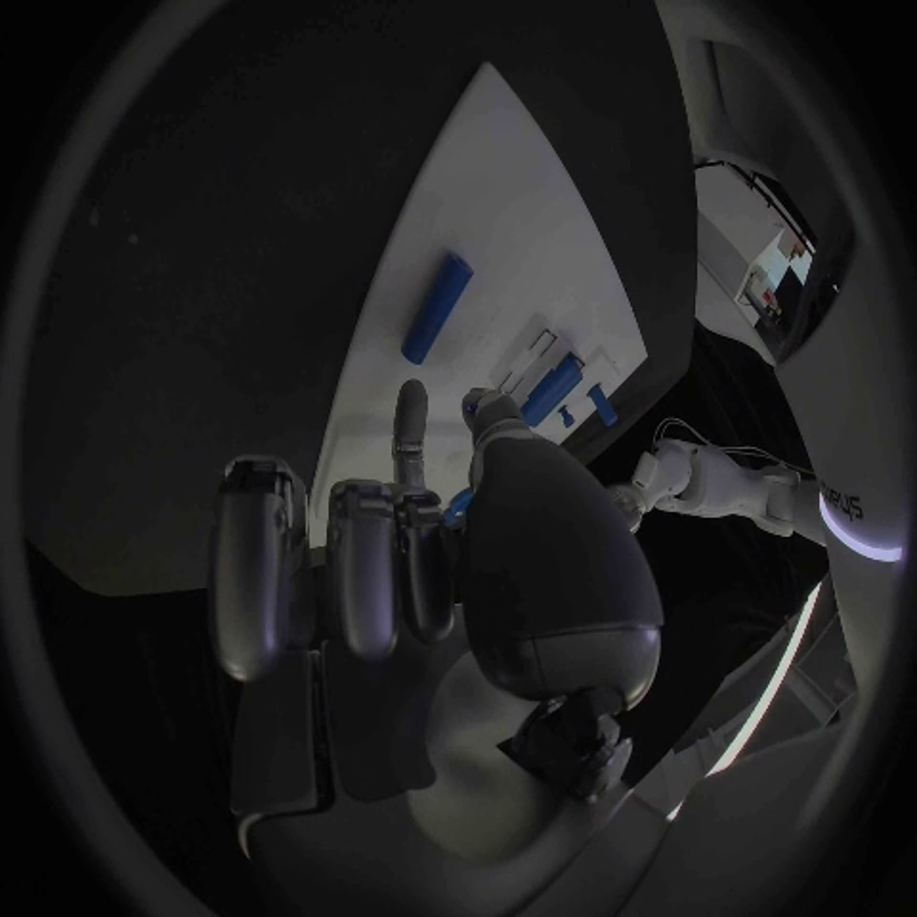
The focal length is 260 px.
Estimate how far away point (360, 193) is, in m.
0.079
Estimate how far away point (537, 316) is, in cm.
16.9
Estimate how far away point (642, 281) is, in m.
0.185
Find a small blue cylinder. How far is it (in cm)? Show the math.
Position in the image: (453, 276)
Opposite edges: (411, 361), (461, 261)
Size in the image = √((461 - 411)² + (361 - 261)²) = 112 px
Real size ≈ 5.0 cm
Depth = focal length · real size / size in the image = 260 · 5.0 / 112 = 11.6 cm
